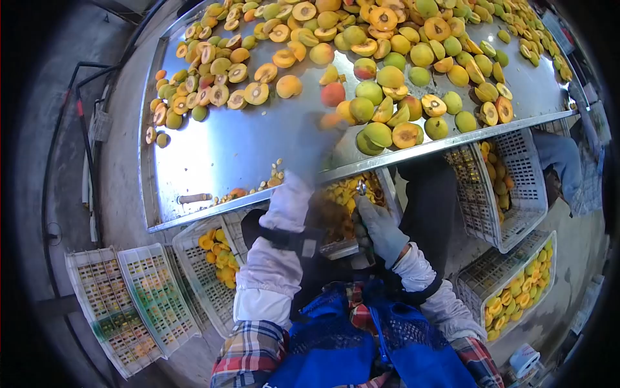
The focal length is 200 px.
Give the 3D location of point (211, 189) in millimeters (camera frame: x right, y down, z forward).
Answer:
(-295, -4, 498)

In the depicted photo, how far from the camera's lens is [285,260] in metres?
0.303

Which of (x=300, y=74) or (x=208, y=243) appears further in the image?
(x=208, y=243)

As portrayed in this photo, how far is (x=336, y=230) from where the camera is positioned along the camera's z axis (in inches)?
26.02

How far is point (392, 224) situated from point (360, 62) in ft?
1.192

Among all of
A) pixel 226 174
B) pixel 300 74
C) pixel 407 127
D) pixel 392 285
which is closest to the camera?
pixel 407 127

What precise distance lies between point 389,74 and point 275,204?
0.361 meters

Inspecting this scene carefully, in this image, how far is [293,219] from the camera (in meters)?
0.319

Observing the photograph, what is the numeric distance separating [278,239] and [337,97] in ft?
1.038

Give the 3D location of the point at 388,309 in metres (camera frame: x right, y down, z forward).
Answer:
(0.114, 0.187, 0.258)

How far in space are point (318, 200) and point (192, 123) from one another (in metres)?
0.500

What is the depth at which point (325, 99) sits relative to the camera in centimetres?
40.4

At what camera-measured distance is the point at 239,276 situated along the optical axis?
0.916 ft

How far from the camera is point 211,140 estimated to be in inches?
19.99

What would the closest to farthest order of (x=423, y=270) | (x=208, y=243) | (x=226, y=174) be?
(x=423, y=270) < (x=226, y=174) < (x=208, y=243)

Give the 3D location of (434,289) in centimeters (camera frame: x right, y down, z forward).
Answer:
(21.1, 17.5, 27.5)

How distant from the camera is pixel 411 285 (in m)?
0.295

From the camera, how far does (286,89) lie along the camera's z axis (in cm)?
41.9

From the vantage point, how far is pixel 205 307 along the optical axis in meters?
0.640

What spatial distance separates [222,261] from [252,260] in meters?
0.646

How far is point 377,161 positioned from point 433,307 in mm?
297
